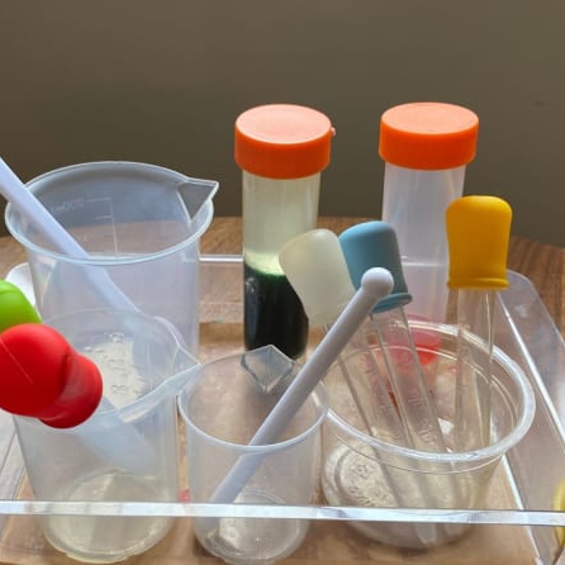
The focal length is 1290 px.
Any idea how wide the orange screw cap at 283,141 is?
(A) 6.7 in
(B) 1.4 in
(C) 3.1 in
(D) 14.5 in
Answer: (B)
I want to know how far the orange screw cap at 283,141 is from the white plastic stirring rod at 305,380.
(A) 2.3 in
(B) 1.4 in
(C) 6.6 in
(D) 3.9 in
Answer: (D)
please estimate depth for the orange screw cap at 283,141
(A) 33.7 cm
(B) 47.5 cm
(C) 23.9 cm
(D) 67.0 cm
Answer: (B)
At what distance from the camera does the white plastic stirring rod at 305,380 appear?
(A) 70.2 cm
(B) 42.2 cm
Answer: (B)
